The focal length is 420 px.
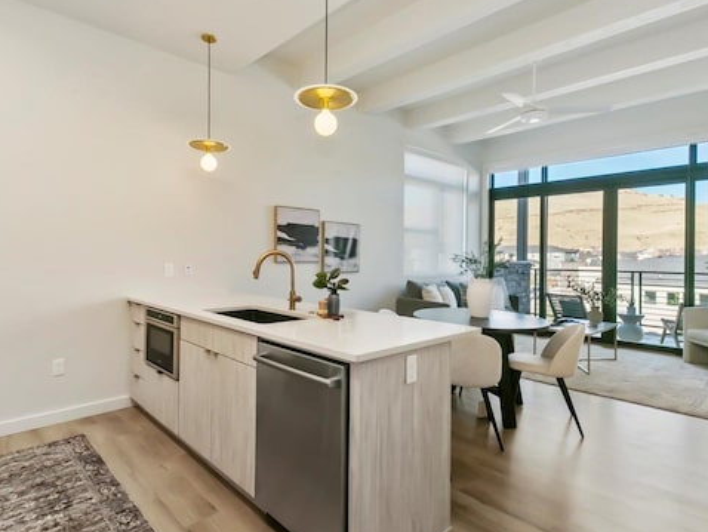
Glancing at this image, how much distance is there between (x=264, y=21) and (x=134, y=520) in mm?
3321

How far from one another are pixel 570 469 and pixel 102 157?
399 centimetres

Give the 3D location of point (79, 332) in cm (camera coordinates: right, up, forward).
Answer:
(-217, -53, 316)

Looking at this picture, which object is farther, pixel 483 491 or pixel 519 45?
pixel 519 45

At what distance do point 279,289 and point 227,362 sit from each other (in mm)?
2326

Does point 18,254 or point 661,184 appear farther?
point 661,184

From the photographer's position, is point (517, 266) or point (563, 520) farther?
point (517, 266)

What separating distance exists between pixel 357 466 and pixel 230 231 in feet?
9.80

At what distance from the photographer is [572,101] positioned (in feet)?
18.3

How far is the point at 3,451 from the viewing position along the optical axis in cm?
260

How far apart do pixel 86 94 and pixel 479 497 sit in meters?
3.88

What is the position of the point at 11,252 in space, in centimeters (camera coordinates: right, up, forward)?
(-246, 10, 284)

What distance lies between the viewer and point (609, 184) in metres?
6.40

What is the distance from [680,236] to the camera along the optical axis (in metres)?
5.89

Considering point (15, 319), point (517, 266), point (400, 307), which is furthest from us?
point (517, 266)

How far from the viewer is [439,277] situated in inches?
269

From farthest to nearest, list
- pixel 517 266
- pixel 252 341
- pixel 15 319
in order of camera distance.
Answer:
pixel 517 266, pixel 15 319, pixel 252 341

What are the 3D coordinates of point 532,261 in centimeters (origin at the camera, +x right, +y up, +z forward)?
(299, 8, 726)

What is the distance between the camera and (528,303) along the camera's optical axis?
23.7 ft

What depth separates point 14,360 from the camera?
9.43 ft

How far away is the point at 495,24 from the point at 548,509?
378 cm

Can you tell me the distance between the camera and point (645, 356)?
5636 mm

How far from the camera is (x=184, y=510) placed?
6.76 ft
